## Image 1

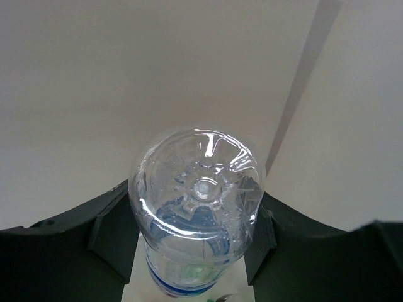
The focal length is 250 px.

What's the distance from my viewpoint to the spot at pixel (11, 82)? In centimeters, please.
24.1
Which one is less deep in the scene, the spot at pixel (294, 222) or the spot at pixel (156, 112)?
spot at pixel (294, 222)
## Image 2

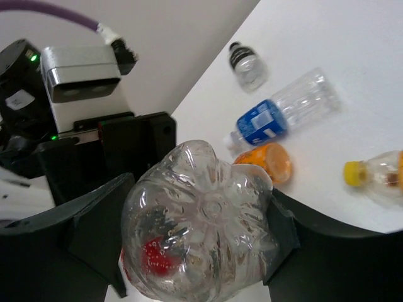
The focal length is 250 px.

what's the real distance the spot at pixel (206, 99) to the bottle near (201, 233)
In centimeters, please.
58.5
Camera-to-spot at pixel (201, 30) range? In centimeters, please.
66.7
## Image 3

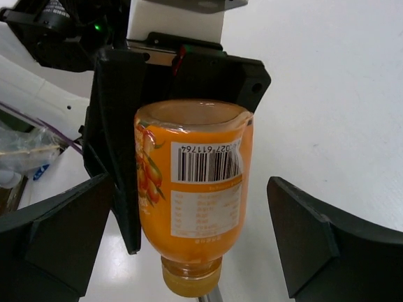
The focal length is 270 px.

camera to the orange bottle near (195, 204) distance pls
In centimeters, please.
13.4
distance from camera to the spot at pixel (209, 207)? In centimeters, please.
13.6
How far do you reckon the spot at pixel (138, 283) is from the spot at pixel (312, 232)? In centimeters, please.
41.2
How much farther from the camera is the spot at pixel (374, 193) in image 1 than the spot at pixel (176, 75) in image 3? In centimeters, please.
11.9
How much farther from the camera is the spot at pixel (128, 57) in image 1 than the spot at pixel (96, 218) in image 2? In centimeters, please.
16.0
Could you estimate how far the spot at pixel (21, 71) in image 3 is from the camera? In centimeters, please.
40.6
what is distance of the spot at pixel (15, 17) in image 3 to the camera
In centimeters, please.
23.1
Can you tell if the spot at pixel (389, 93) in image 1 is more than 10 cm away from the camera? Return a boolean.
true
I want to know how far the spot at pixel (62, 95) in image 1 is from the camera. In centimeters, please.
26.3
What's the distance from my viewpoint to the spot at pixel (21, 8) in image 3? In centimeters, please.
23.7
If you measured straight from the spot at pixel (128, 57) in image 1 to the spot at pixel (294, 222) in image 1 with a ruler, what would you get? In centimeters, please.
24.2
